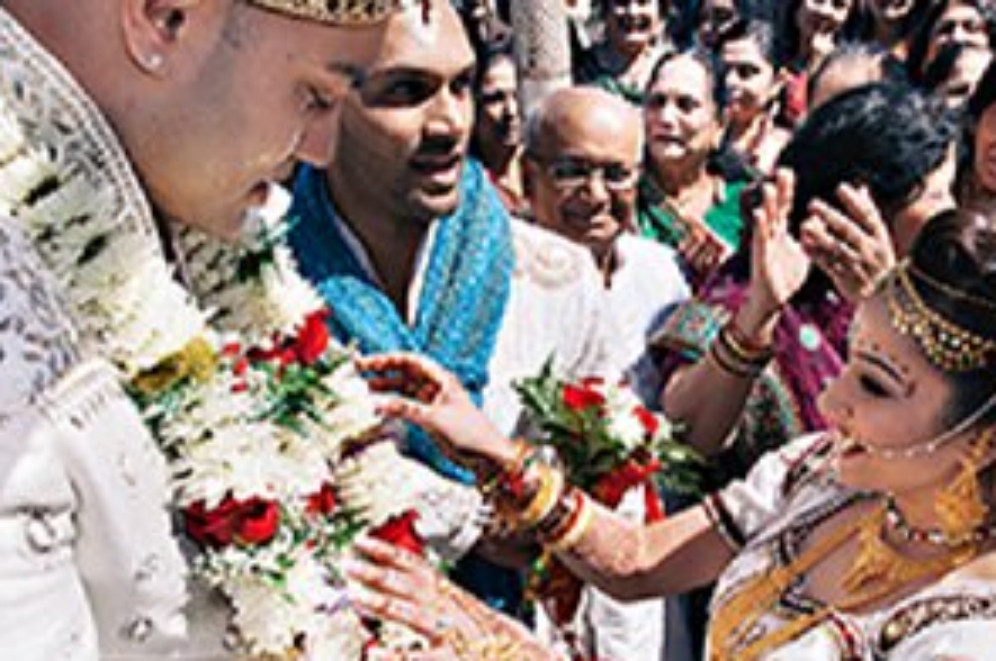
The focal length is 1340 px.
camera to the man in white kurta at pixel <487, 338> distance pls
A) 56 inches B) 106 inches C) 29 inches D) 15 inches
A)

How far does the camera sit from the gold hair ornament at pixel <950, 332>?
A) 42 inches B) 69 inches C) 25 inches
A)

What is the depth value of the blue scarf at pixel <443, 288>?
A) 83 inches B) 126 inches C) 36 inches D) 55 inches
D)

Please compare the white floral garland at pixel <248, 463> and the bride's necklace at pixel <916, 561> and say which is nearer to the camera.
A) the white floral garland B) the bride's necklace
A)

